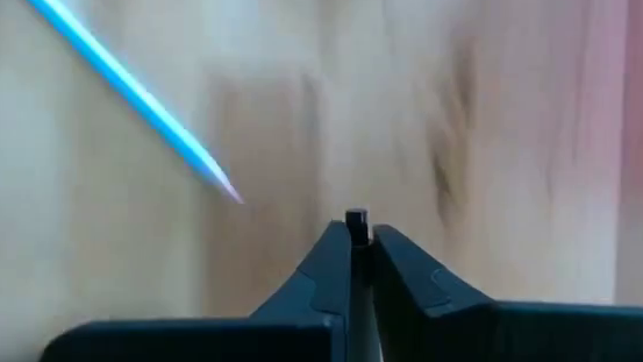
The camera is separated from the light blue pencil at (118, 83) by 13.0 cm.
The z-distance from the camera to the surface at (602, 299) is 11.2 cm.
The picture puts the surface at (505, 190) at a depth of 11.5 cm.
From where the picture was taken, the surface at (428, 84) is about 11.8 cm away.
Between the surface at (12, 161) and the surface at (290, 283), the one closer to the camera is the surface at (290, 283).
